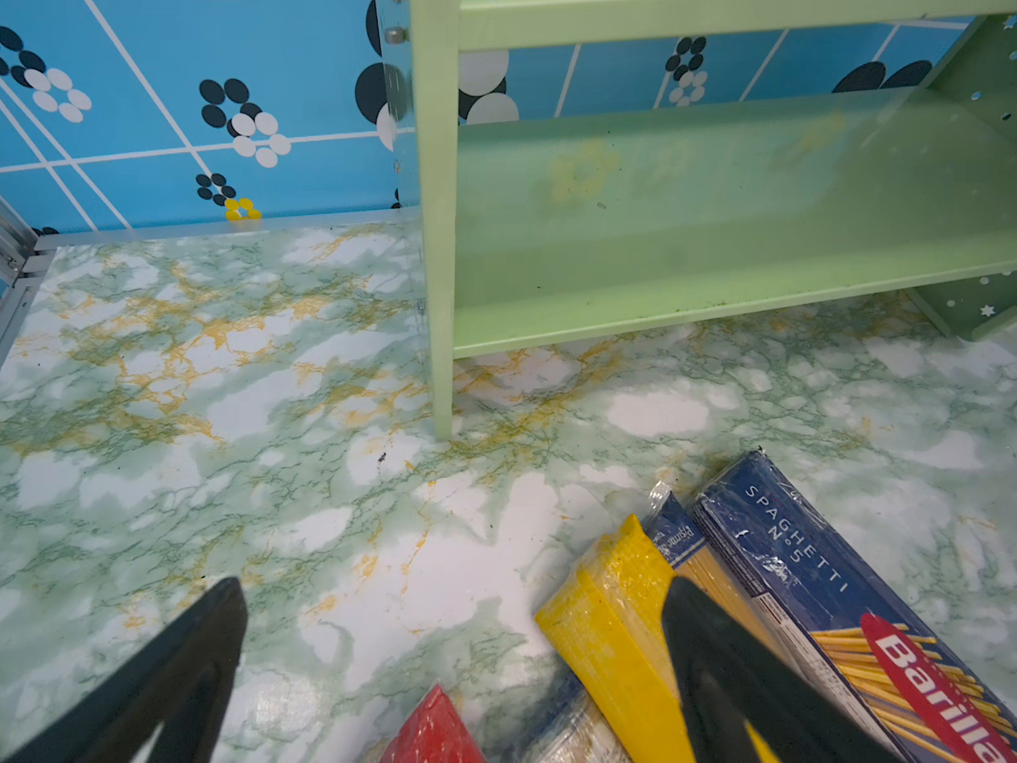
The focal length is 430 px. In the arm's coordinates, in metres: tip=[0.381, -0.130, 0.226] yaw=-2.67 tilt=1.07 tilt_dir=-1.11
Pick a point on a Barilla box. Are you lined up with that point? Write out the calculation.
Barilla box: at (871, 655)
Spot straight below the gripper: (437, 648)
Offset right in the picture ≈ 0.242 m
Offset up in the picture ≈ -0.008 m
Picture right, in the arm's axes = (cos(yaw), sin(yaw)) = (cos(-2.67), sin(-2.67)) = (-0.891, -0.454)
Picture up, in the arm's axes = (-sin(yaw), cos(yaw)) = (0.454, -0.891)
Move = offset right * picture right + offset up * picture up = 0.242 * (-0.891, -0.454) + (-0.008) * (0.454, -0.891) = (-0.219, -0.103) m
Goal = tip + move = (0.381, -0.130) + (-0.219, -0.103) = (0.162, -0.233) m
Distance to move = sqrt((-0.219)^2 + (-0.103)^2) = 0.242 m
Lined up (within 0.02 m)? 0.242 >= 0.02, so no
